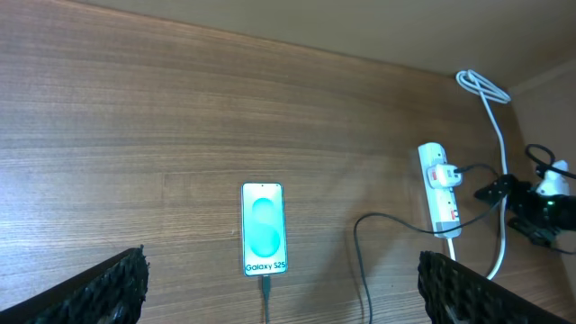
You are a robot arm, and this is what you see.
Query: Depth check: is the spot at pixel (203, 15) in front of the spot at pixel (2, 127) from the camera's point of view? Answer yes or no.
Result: No
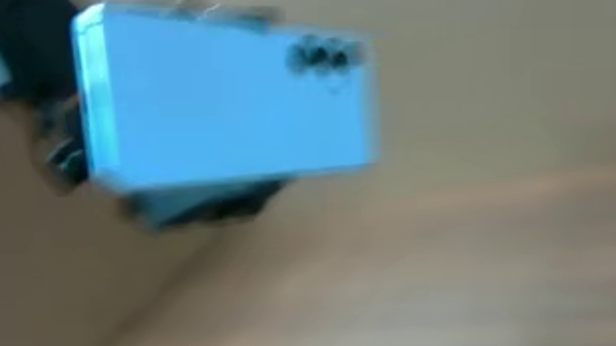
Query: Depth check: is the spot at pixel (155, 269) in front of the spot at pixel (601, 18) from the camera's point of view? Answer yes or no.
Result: No
